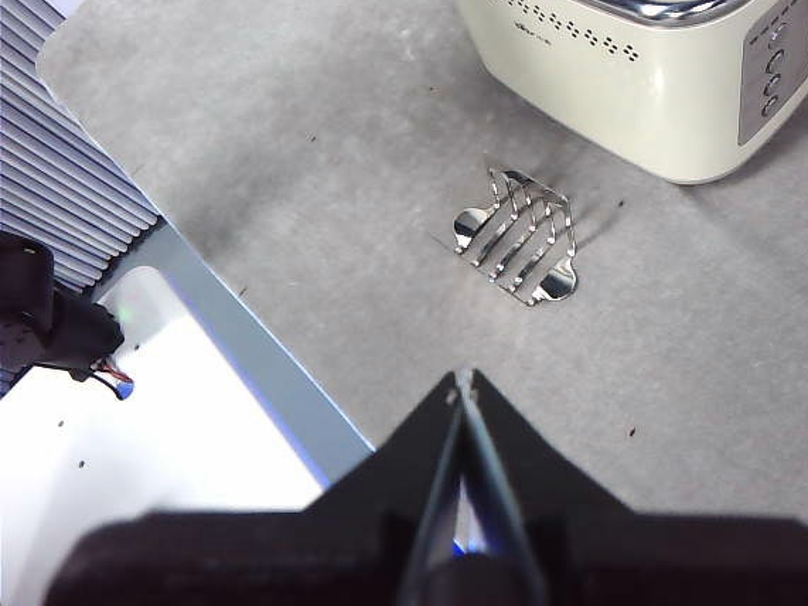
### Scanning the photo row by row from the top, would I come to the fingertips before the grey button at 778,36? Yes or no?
No.

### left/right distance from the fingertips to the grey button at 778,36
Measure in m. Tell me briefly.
0.167 m right to line up with the grey button at 778,36.

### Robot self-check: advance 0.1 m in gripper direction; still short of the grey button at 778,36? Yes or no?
yes

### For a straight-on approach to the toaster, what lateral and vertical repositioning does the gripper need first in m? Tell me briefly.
The move is 0.103 m right and 0.059 m up.

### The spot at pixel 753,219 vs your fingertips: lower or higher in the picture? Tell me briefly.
In the picture, the spot at pixel 753,219 appears higher than the fingertips.

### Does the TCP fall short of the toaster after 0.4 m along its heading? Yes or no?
no

